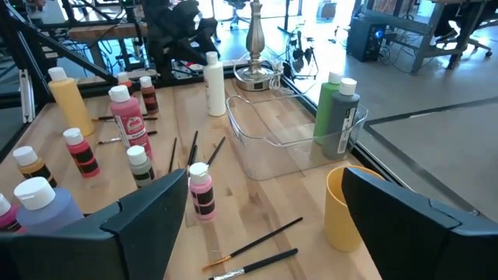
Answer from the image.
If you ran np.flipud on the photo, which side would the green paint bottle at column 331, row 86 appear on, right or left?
Right.

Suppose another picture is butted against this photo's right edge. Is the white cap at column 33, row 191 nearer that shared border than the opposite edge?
No.

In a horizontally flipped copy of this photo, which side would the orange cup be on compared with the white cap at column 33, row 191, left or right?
Left.

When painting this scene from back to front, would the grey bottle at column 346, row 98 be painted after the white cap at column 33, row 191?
No.

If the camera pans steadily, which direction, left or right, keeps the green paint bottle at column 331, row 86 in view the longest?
Right.

